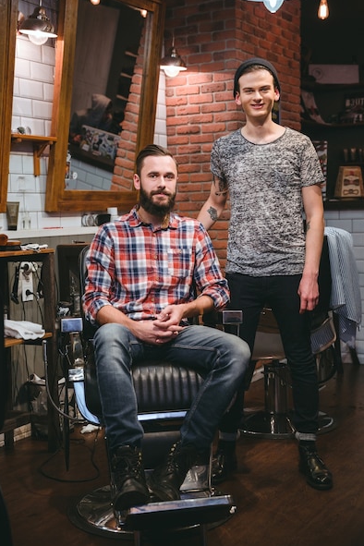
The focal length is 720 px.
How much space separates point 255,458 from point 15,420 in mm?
1186

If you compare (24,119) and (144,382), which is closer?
(144,382)

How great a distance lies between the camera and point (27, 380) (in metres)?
3.89

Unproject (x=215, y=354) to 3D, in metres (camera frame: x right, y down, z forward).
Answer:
(0.12, 0.30, 2.61)

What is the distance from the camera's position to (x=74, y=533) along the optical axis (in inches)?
103

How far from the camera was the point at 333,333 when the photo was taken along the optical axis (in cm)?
394

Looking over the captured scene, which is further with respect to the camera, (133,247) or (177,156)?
(177,156)

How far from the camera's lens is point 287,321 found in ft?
10.1

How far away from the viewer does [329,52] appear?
6292 mm

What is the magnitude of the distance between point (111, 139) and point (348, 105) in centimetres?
248

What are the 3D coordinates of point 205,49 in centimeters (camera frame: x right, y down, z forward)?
(16, -148, 475)

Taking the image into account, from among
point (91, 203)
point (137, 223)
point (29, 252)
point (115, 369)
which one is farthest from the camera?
point (91, 203)

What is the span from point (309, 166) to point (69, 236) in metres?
1.59

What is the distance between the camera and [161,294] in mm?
2850

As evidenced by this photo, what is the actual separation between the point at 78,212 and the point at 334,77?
295 centimetres

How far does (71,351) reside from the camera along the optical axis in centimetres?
398

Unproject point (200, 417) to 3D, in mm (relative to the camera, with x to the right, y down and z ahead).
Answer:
(66, 504, 2508)

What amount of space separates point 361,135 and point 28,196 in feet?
10.5

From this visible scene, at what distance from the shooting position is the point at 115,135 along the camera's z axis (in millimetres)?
4454

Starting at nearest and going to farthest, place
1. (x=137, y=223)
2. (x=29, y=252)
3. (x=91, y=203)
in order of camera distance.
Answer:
(x=137, y=223) → (x=29, y=252) → (x=91, y=203)

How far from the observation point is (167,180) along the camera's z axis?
2.86 m

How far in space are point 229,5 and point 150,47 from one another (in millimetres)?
585
